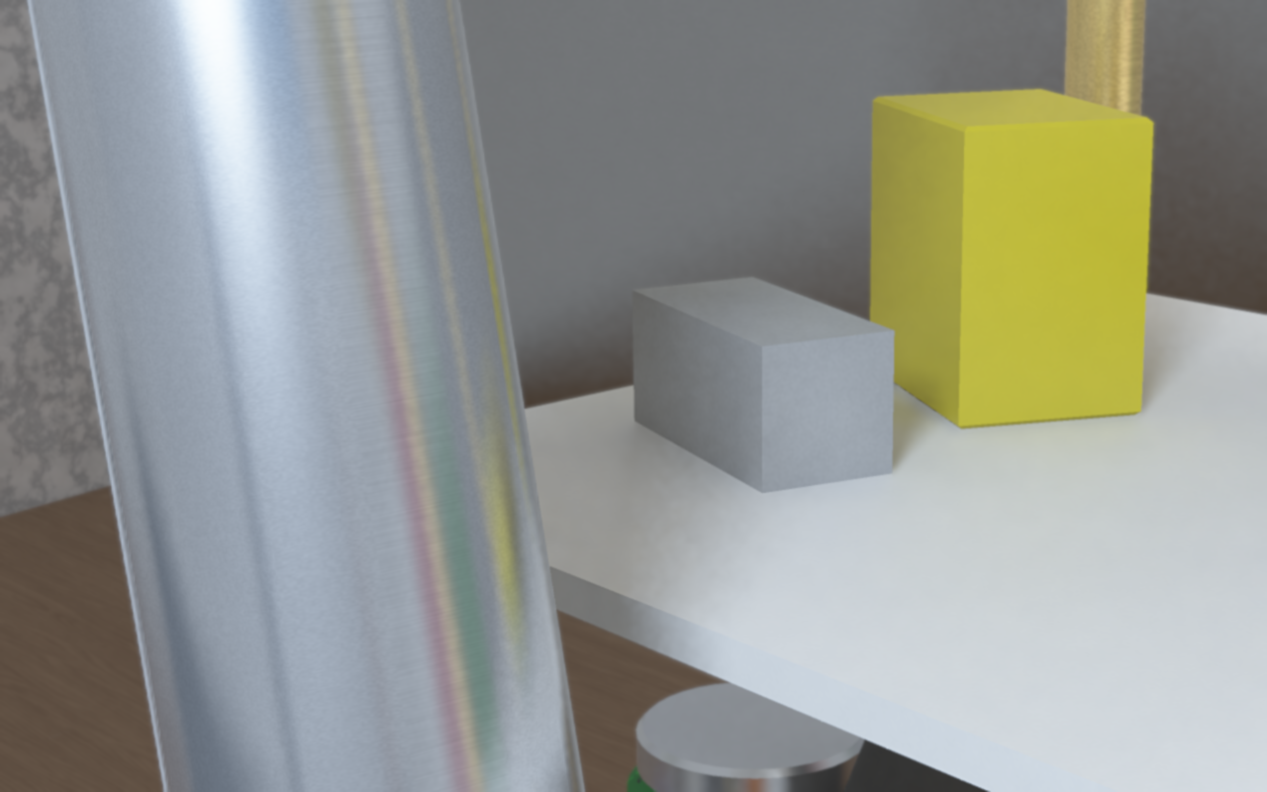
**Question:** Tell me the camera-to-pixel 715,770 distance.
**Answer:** roughly 0.645 meters

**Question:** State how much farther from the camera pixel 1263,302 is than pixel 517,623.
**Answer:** roughly 3.177 meters

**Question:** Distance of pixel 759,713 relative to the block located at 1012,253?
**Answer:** roughly 0.297 meters

